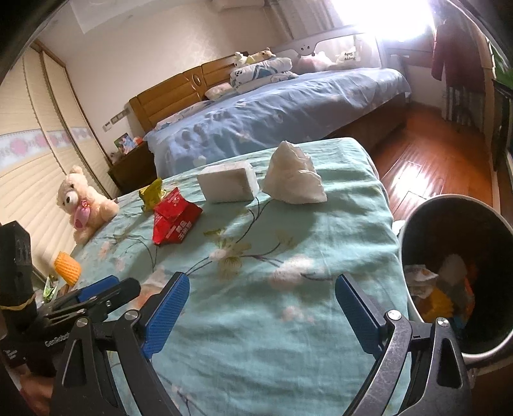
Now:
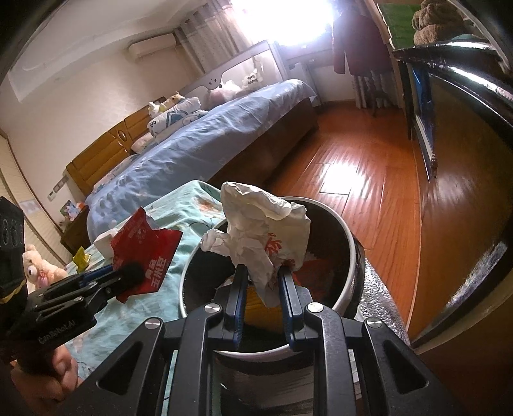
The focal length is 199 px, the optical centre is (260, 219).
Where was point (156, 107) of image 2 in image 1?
[243, 58]
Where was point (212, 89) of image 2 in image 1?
[303, 55]
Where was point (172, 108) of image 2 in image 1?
[261, 62]
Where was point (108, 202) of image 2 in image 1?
[195, 134]
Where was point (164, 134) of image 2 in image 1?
[248, 86]
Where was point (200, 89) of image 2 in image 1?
[290, 52]
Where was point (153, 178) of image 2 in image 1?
[259, 122]
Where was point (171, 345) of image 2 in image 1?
on the gripper
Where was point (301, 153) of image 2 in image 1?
[390, 144]
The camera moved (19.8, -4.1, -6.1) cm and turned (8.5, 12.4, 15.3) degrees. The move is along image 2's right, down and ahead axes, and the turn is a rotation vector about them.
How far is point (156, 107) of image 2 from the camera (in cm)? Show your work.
In image 1: (243, 58)
Lens distortion: too large to triangulate
Depth by eye: about 151.6 cm
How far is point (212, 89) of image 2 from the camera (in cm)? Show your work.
In image 1: (303, 55)
Lens distortion: too large to triangulate
Depth by eye: about 189.0 cm
